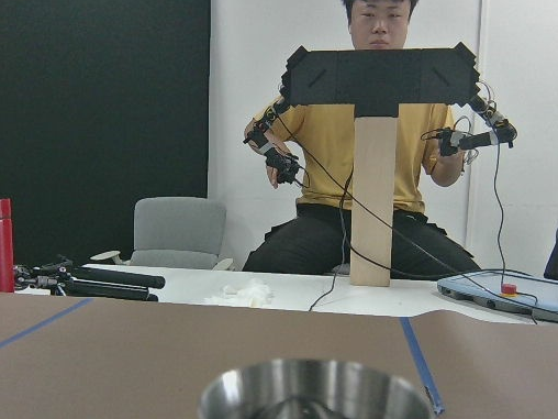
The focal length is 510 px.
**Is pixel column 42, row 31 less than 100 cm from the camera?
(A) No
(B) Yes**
A

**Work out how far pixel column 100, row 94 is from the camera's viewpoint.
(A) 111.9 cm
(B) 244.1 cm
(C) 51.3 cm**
B

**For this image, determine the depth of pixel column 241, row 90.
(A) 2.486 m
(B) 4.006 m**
A

